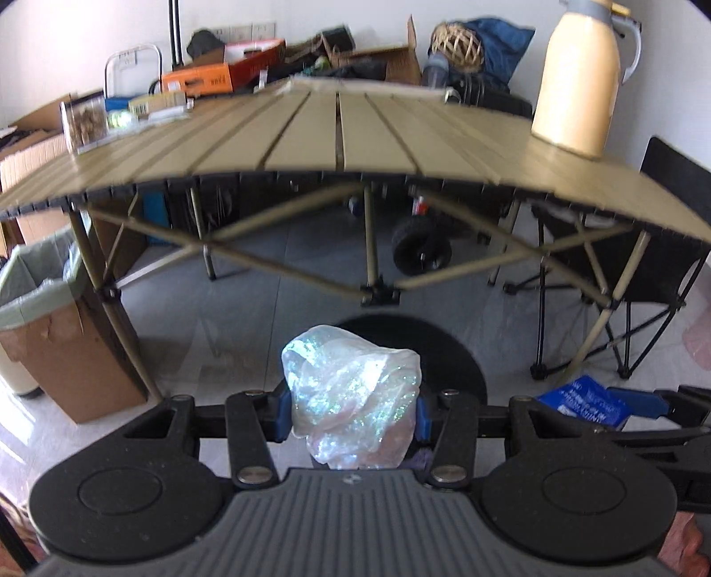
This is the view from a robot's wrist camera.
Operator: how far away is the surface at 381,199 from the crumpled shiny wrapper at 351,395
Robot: 1307 mm
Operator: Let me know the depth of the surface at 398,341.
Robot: 458 mm
